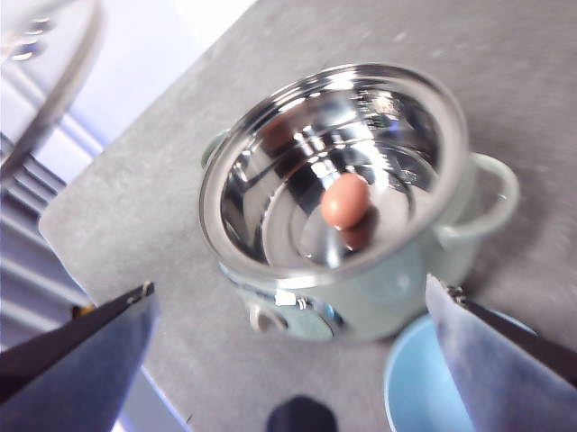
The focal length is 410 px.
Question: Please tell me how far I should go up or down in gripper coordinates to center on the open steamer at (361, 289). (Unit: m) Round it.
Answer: 0.08 meters down

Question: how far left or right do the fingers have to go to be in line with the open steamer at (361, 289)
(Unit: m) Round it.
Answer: 0.05 meters right

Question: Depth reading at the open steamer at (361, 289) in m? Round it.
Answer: Approx. 0.29 meters

